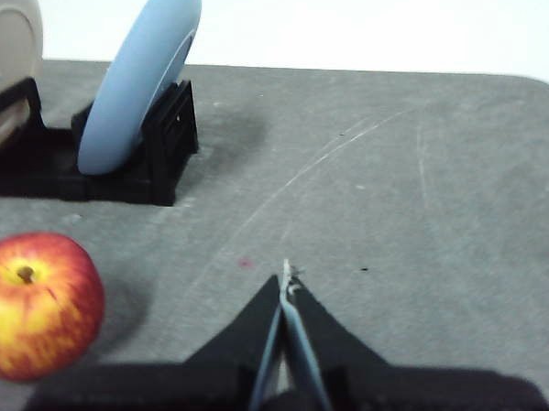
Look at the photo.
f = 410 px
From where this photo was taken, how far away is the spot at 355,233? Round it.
Roughly 34 cm

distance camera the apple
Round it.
Roughly 20 cm

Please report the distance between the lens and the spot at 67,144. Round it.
Roughly 45 cm

